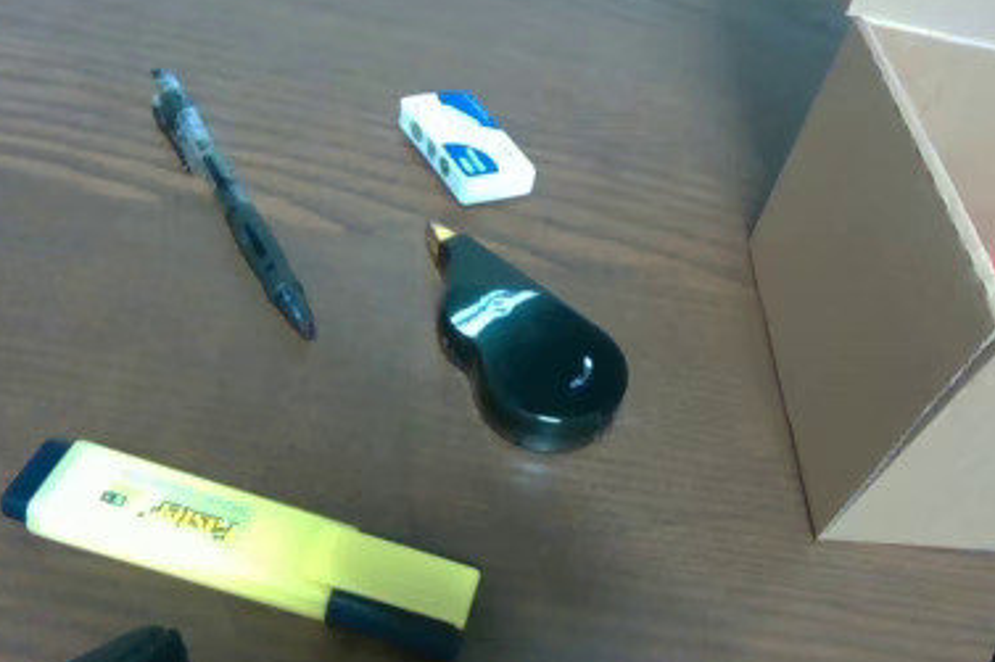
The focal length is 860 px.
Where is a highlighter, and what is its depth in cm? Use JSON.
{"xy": [93, 497], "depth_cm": 20.6}
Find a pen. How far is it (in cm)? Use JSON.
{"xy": [170, 106], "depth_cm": 30.9}
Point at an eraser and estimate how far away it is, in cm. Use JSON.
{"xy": [476, 159], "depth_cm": 31.5}
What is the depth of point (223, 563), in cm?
20.5
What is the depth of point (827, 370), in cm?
26.7
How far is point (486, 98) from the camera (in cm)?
36.9
